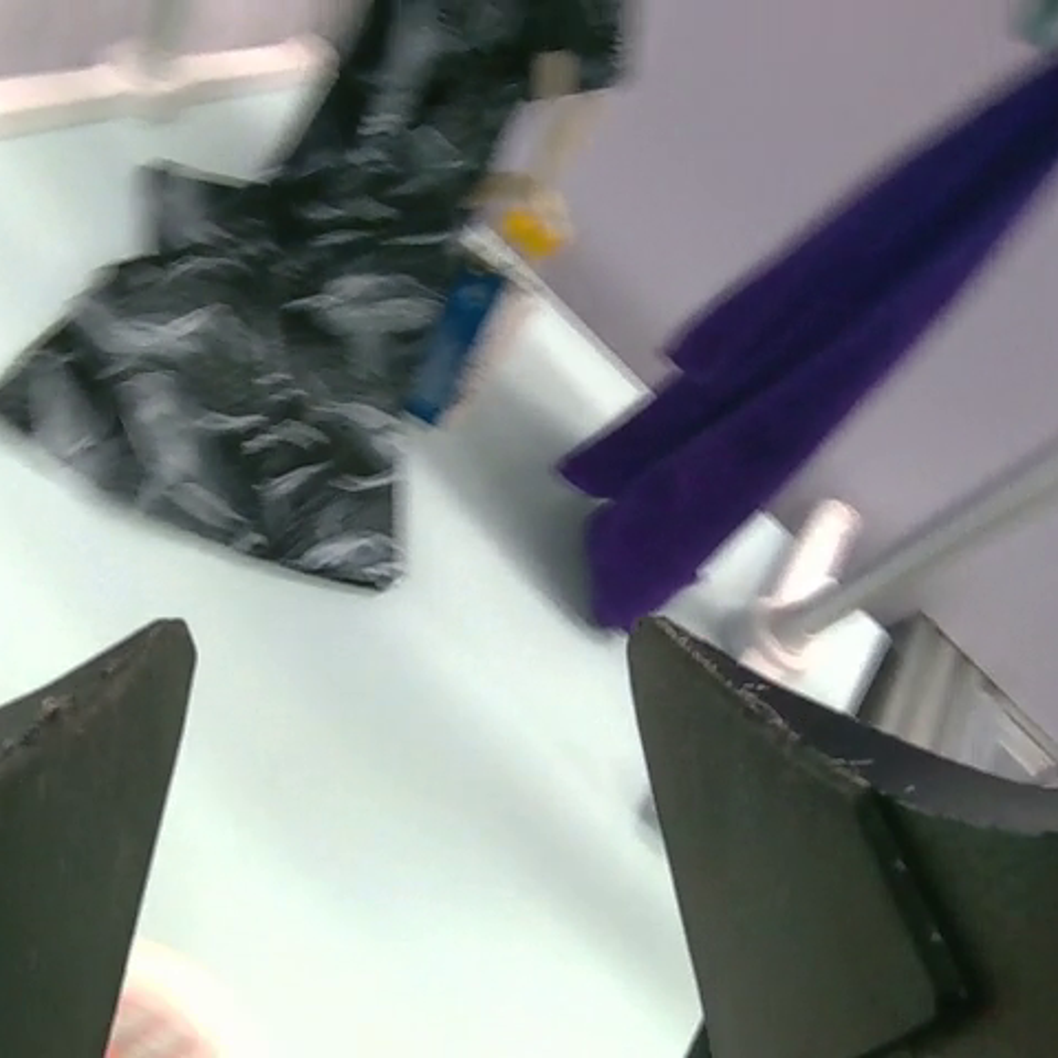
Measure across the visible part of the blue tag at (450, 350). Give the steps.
True size ≈ 10.8 cm
Opposite edges: (422, 420), (482, 271)
Size in the image = sqrt((482 - 422)^2 + (420 - 271)^2) = 161 px
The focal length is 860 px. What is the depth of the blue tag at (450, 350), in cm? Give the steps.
Depth = focal length * true size / size in the image = 860 * 10.8 / 161 = 57.7 cm
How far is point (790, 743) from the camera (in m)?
0.089
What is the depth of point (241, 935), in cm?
35.5
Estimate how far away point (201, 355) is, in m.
0.472
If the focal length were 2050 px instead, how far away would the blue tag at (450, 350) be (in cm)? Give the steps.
Depth = focal length * true size / size in the image = 2050 * 10.8 / 161 = 137.5 cm
